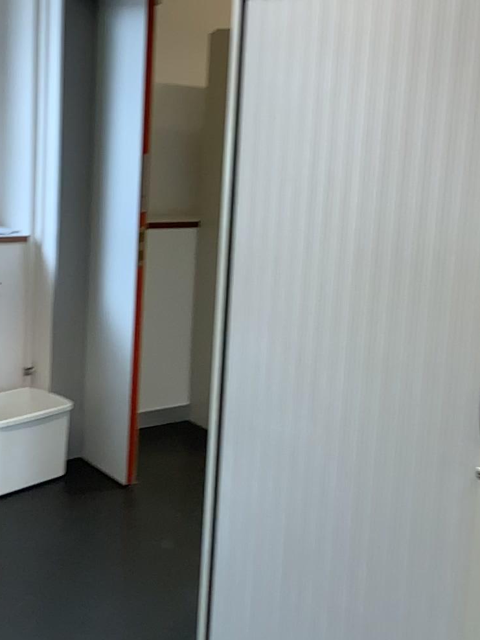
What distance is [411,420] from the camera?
2.09 m

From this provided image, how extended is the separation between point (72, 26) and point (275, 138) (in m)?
2.09

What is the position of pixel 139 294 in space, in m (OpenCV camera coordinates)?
(-0.46, -0.12, 4.78)

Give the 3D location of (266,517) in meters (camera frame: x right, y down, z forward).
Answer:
(0.06, 0.48, 2.57)

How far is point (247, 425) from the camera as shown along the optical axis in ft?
8.59

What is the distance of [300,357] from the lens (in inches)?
94.5

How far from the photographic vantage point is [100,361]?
4.29m

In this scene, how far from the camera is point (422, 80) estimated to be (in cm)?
199

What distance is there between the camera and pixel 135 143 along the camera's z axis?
13.2 feet

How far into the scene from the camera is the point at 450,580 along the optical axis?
6.66ft

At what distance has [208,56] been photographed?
4.65 m

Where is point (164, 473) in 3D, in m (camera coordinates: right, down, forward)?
(-0.32, 0.65, 4.47)

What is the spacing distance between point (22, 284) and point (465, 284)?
114 inches

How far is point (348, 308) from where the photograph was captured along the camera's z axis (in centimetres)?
224
